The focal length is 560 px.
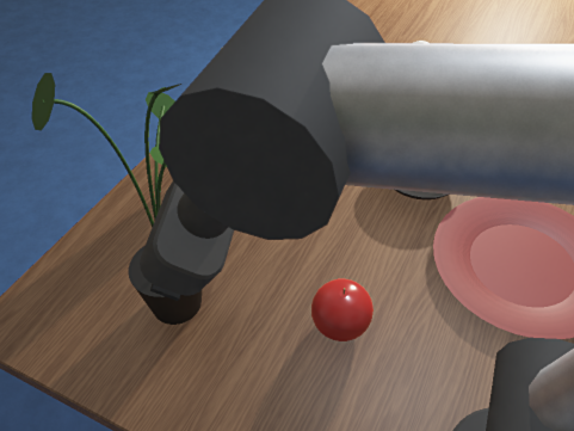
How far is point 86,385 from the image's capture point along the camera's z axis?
0.688m

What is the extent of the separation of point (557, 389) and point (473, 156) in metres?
0.262

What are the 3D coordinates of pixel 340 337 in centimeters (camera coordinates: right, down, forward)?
(6.6, 14.8, 68.6)

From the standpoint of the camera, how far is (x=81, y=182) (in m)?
1.902

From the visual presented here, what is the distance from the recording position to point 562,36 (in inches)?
48.39

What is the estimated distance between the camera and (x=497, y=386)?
50.8 centimetres

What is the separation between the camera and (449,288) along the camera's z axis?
2.486 ft

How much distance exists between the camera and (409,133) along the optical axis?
10.69 inches

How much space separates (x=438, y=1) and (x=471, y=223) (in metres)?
0.728

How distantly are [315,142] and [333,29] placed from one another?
0.082 m

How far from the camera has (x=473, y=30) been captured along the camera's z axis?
124.7cm

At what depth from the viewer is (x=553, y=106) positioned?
0.247 meters

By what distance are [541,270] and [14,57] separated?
2.334 meters

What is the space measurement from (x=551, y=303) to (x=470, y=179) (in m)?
0.562

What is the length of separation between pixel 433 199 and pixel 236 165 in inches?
25.46

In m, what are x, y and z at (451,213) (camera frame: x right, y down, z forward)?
(0.252, -0.004, 0.852)

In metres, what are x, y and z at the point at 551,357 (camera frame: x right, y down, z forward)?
(0.232, 0.124, 0.484)

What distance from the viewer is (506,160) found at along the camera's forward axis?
26.1 centimetres
